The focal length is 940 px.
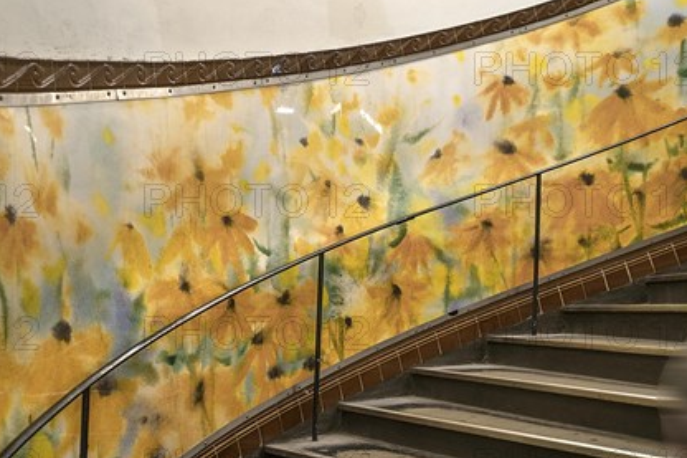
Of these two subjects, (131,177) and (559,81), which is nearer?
(131,177)

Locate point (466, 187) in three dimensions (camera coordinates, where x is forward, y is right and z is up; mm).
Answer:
(4925, 637, 214)

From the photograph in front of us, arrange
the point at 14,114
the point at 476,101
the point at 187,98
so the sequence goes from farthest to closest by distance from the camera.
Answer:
the point at 476,101 → the point at 187,98 → the point at 14,114

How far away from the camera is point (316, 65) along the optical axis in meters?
4.51

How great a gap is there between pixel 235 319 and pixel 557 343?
1.45 m

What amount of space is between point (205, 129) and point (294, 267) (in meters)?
0.76

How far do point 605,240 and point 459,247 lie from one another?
783 millimetres

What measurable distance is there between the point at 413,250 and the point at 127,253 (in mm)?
1614

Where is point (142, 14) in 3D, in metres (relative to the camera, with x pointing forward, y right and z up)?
(3.86, -0.82, 0.88)

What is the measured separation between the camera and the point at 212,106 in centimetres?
412

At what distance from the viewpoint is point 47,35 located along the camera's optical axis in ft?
11.5

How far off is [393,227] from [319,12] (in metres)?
1.11

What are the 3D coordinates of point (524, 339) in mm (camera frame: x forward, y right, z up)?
(4463, 849, -521)

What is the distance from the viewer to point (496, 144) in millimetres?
4947

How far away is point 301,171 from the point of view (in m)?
4.45

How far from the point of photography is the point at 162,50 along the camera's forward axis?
155 inches

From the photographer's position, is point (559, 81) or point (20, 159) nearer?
point (20, 159)

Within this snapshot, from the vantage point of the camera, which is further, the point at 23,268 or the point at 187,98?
the point at 187,98

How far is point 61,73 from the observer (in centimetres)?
354

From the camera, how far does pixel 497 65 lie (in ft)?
16.3

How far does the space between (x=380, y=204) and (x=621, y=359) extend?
4.60 ft

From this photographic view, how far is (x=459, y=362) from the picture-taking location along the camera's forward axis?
4.74 meters

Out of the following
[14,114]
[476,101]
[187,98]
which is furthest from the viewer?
[476,101]
